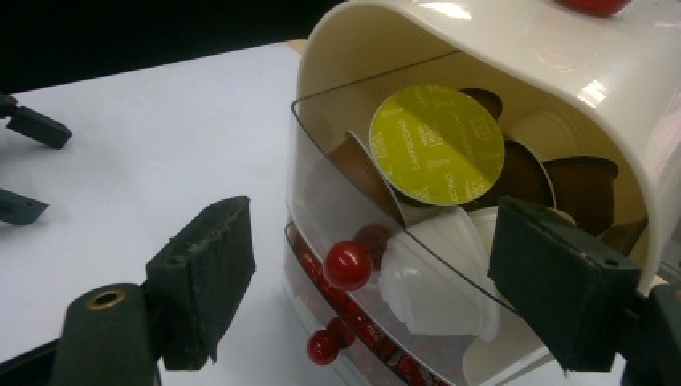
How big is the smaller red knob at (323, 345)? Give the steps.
True size ~ 1.6 cm
Edge pixels: (323, 330), (323, 364)
Size in pixels = 364 - 330 = 34 px
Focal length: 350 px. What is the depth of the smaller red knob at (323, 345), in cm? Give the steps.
Depth = focal length * true size / size in pixels = 350 * 1.6 / 34 = 16.5 cm
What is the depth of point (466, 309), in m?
0.113
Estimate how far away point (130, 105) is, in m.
0.377
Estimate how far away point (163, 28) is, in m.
0.484
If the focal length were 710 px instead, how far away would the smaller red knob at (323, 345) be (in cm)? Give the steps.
Depth = focal length * true size / size in pixels = 710 * 1.6 / 34 = 33.4 cm
